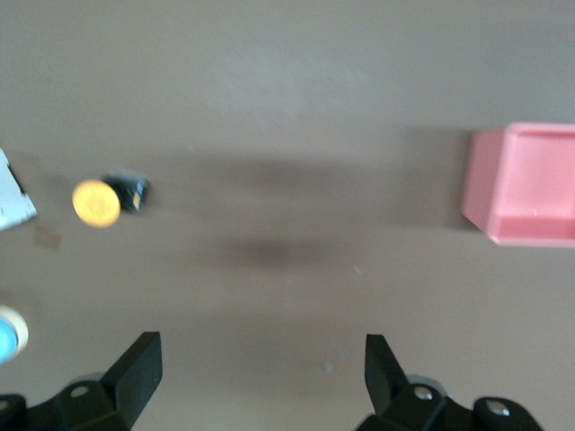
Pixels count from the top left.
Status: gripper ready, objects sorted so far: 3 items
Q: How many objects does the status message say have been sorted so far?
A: 3 items
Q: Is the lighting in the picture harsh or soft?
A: The lighting is soft, with blurry shadows on the grey surface.
Q: Say the depth of the surface at [251, 46]. (in cm) Return JSON.
A: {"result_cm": 34.4}
Q: How far is the surface at [128, 154] from me, looking through this camera in cm? Return JSON.
A: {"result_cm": 36.8}
Q: What distance is the yellow button at [96, 203] from the camera at in cm? Return JSON.
A: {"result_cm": 30.1}
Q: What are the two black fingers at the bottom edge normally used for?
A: Gripping and picking up objects
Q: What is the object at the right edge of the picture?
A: A pink box
